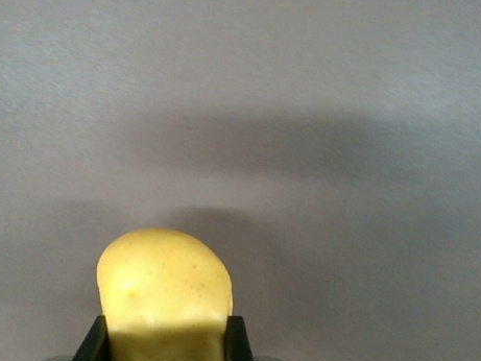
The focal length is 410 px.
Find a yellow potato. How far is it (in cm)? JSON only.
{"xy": [165, 286], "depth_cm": 13.1}
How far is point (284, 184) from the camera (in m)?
0.205
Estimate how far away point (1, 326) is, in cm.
21.7
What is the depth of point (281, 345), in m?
0.223
